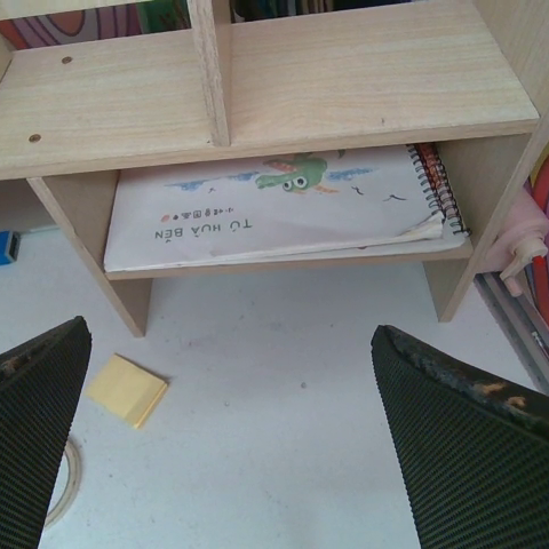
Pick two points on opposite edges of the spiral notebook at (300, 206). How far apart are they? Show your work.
True size ≈ 29.6 cm
Opposite edges: (112, 219), (451, 196)
Size in pixels = sqrt((451 - 112)^2 + (219 - 196)^2) = 340 px
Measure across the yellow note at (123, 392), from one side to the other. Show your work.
True size ≈ 5.1 cm
Opposite edges: (111, 412), (139, 368)
Size in pixels = sqrt((139 - 111)^2 + (412 - 368)^2) = 52 px
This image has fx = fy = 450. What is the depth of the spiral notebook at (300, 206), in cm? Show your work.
Distance = focal length * true size / size in pixels = 450 * 29.6 / 340 = 39.2 cm
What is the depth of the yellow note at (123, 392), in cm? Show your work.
Distance = focal length * true size / size in pixels = 450 * 5.1 / 52 = 44.1 cm
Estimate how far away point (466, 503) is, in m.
0.090
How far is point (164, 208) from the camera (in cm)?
40.9
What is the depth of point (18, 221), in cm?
60.3
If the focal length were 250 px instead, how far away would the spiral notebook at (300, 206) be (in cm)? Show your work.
Distance = focal length * true size / size in pixels = 250 * 29.6 / 340 = 21.8 cm
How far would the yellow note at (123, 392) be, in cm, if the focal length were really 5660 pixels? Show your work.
Distance = focal length * true size / size in pixels = 5660 * 5.1 / 52 = 555.1 cm
